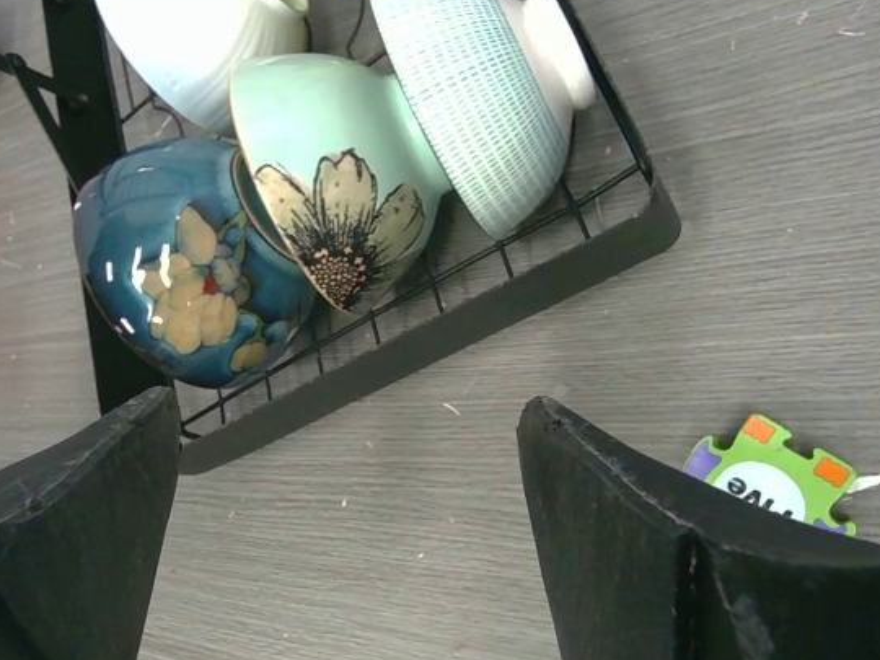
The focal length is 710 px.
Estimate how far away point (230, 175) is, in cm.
29.7
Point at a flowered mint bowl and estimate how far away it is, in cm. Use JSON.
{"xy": [331, 184], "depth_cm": 25.7}
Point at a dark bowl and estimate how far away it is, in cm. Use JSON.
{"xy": [184, 272], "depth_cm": 28.4}
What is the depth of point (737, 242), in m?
0.277
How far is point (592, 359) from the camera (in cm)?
30.2
